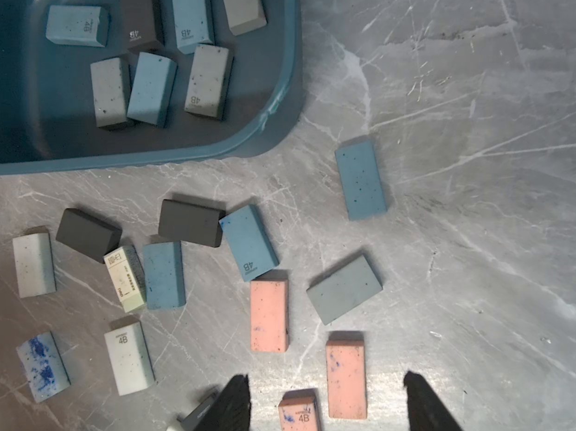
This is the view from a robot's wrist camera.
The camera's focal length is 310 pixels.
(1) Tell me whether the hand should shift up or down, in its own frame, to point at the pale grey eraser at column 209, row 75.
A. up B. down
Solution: A
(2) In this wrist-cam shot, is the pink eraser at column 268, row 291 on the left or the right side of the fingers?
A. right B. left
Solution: B
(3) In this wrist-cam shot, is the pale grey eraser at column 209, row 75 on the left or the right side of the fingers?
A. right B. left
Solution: B
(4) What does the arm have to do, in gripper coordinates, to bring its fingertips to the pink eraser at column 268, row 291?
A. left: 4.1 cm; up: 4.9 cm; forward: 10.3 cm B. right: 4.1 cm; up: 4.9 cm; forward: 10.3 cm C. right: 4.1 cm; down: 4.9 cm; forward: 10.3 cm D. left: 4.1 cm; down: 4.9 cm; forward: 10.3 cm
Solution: D
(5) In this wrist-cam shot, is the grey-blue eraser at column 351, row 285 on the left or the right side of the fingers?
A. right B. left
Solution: A
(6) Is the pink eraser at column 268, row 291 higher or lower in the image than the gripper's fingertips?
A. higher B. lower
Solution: A
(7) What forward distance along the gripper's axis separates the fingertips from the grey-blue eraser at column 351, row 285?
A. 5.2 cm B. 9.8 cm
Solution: B
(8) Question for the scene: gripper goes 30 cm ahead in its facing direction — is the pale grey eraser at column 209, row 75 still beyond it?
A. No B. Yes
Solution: A
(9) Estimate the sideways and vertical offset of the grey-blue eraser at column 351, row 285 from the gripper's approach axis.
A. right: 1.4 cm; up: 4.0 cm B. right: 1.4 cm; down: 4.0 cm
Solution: B
